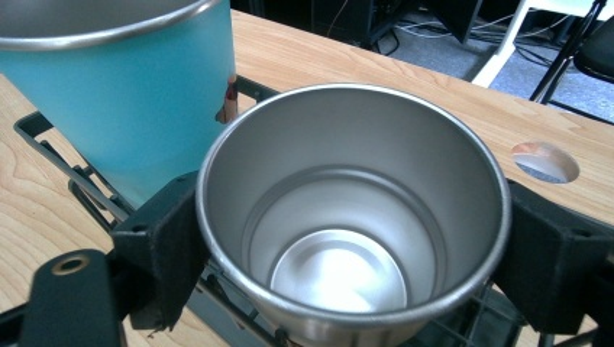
Question: Is the steel cup at (354, 217) or is the spot at (559, 143) the farther one from the camera?
Answer: the spot at (559, 143)

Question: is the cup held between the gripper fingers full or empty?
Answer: empty

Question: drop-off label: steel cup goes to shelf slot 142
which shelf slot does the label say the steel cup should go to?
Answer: the label says it goes to shelf slot 142.

Question: what depth is the teal cup at (131, 93) at
Answer: 9.2 cm

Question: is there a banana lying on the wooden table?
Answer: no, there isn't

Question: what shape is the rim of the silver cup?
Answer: round

Question: Calculate the distance from the steel cup at (354, 217) to the spot at (559, 143).
Answer: 25.3 cm

